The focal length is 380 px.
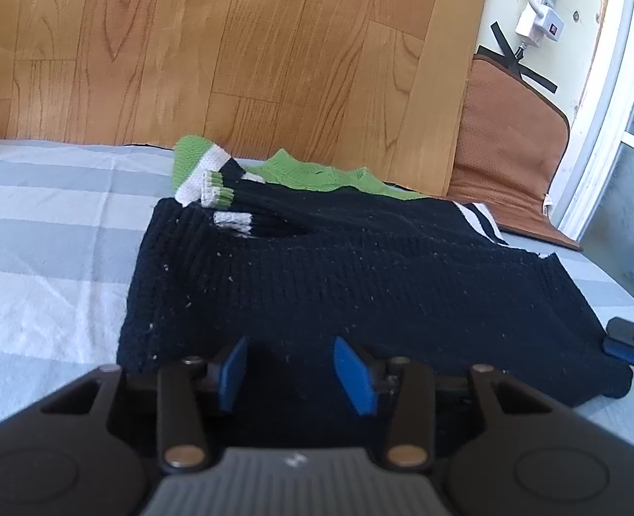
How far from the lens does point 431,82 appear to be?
46.7cm

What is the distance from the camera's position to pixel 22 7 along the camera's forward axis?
252 mm

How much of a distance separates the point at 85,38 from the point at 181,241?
335 millimetres

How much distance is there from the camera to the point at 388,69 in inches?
17.55

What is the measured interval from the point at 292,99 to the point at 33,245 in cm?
34.7

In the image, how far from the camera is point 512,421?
6.6 cm

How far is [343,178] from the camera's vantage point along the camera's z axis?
15.71 inches

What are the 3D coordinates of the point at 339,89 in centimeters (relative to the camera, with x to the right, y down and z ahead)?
(3.1, -21.4, 44.5)

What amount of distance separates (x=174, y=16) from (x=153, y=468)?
43.7 centimetres

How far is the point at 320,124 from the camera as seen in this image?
462 millimetres

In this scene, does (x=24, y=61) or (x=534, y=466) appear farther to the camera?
(x=24, y=61)

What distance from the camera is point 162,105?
388 mm

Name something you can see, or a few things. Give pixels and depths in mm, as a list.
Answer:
- brown cushion (509, 151): 569 mm
- small black knit sweater (352, 283): 203 mm
- wood-pattern board (196, 35): 358 mm

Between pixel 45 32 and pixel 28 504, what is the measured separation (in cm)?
46.8

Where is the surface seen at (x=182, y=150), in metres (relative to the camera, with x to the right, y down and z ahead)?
(-0.121, -0.097, 0.317)

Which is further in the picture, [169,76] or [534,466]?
[169,76]

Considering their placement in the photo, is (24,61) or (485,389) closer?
(485,389)

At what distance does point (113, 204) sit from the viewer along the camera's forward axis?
251 mm
